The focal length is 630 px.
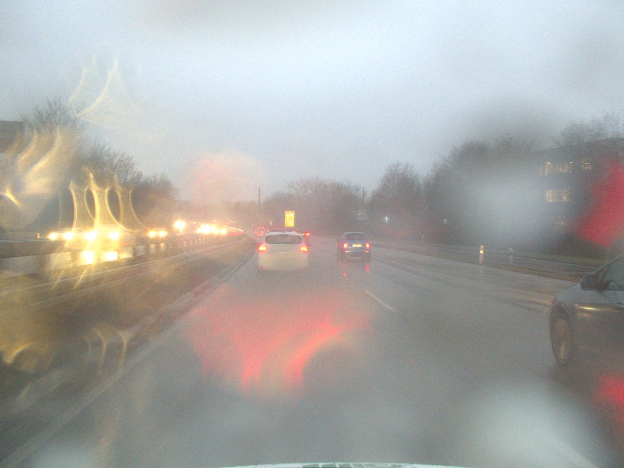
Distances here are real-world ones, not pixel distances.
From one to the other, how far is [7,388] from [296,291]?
13.7m

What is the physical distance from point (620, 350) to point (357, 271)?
26.6m

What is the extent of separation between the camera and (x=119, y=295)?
1276 centimetres

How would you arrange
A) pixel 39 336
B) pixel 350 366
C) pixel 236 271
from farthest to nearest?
pixel 236 271 > pixel 39 336 > pixel 350 366

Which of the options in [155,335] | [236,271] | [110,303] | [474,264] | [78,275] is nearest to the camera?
[155,335]

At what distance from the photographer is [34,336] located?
8.33 m

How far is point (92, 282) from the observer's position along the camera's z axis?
959 centimetres

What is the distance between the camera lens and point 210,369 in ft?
23.2

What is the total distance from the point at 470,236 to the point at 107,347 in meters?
26.7

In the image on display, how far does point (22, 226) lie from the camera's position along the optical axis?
6451cm

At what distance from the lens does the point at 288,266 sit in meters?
19.4

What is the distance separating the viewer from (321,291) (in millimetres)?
19326

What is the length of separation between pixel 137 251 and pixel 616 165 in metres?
44.4

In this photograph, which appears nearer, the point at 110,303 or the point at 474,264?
the point at 110,303

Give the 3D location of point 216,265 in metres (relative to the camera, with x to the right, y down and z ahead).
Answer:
(-3.92, 1.23, 25.94)

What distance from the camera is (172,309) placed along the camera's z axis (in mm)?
11910

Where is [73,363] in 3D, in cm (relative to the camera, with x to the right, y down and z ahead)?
(-264, 136, 701)

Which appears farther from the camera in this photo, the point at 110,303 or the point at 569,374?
the point at 110,303

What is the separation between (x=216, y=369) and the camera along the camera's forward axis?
22.3 ft

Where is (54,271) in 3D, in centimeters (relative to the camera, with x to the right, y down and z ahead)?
(-416, 58, 1022)

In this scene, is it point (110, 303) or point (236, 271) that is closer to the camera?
point (110, 303)

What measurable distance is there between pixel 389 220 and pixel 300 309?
4470 cm

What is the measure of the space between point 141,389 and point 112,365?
1243 millimetres
